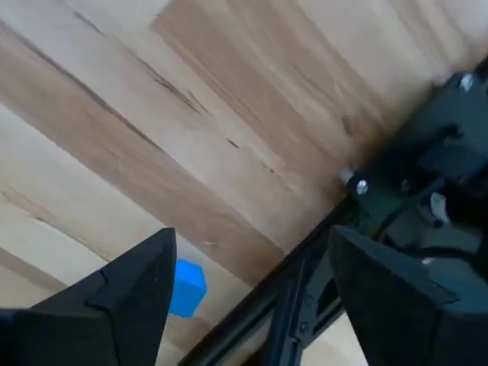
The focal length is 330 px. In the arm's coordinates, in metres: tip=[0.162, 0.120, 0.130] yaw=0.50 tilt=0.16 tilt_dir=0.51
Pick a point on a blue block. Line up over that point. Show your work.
Blue block: at (190, 288)
Going straight down, the gripper lands at: (207, 141)
Offset right in the picture ≈ -0.018 m
Offset up in the picture ≈ -0.103 m
Picture right, in the arm's axes = (cos(yaw), sin(yaw)) = (cos(0.50), sin(0.50)) = (0.878, 0.479)
Picture up, in the arm's axes = (-sin(yaw), cos(yaw)) = (-0.479, 0.878)
Move = offset right * picture right + offset up * picture up = -0.018 * (0.878, 0.479) + (-0.103) * (-0.479, 0.878) = (0.034, -0.099) m
Goal = tip + move = (0.162, 0.120) + (0.034, -0.099) = (0.196, 0.021) m
Length of the move = sqrt(0.034^2 + (-0.099)^2) = 0.105 m
Lined up already (within 0.02 m)? 0.105 >= 0.02, so no
